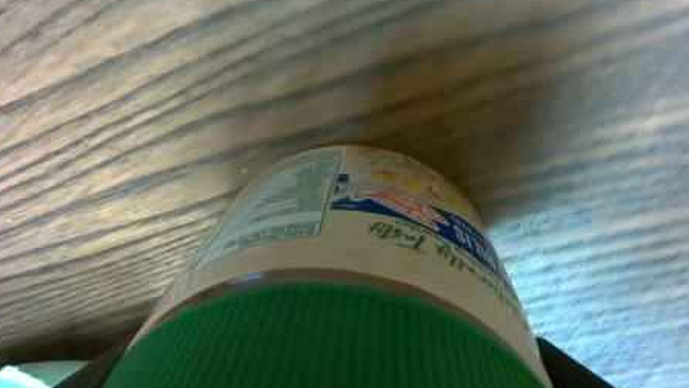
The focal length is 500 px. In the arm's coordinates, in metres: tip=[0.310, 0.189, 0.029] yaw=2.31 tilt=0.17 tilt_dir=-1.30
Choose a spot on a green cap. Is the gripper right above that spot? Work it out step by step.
Green cap: pixel (292, 370)
Where the gripper would land: (364, 262)
Gap right in the picture ≈ 0.001 m
Gap up in the picture ≈ 0.028 m, after correcting for the viewing angle (in raw pixels, the point is below the landing spot)
Picture right, in the arm's axes = (cos(yaw), sin(yaw)) = (cos(2.31), sin(2.31)) = (-0.674, 0.739)
Picture up, in the arm's axes = (-sin(yaw), cos(yaw)) = (-0.739, -0.674)
Move = gap right × picture right + gap up × picture up = 0.001 × (-0.674, 0.739) + 0.028 × (-0.739, -0.674) = (-0.021, -0.018) m
Goal = tip + move = (0.310, 0.189) + (-0.021, -0.018) = (0.289, 0.171) m
Length of the move = √((-0.021)² + (-0.018)²) = 0.028 m
Lined up (within 0.02 m)? 0.028 ≥ 0.02, so no
